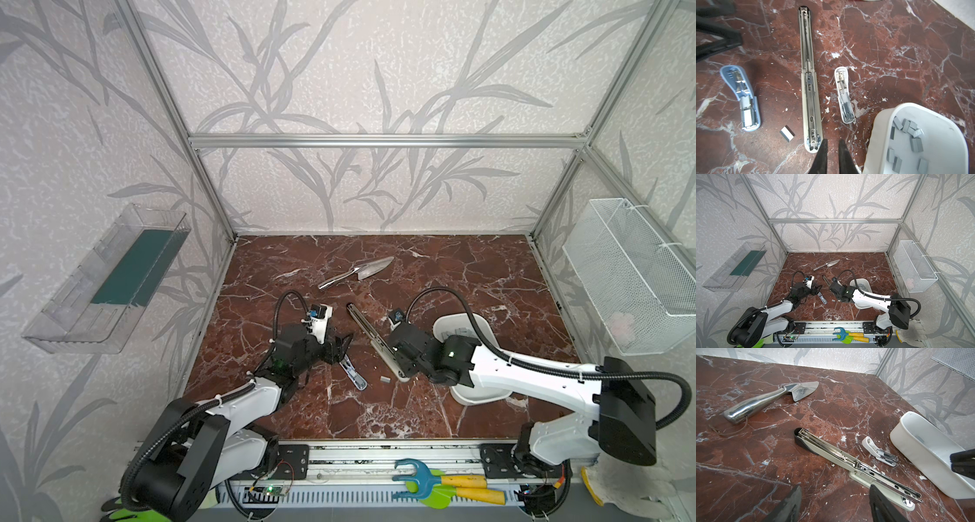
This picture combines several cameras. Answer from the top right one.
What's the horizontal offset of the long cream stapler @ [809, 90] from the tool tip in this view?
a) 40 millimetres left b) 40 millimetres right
a) 40 millimetres left
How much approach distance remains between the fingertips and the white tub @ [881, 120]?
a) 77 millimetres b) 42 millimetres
a) 77 millimetres
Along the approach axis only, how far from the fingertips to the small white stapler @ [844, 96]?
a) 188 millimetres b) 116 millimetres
b) 116 millimetres
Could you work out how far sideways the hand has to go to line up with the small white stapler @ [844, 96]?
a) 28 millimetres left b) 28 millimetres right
b) 28 millimetres right
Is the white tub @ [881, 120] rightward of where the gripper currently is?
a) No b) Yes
b) Yes
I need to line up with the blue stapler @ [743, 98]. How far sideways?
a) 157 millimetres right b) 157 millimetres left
b) 157 millimetres left
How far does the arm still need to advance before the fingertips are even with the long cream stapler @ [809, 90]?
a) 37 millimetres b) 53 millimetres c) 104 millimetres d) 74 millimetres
c) 104 millimetres
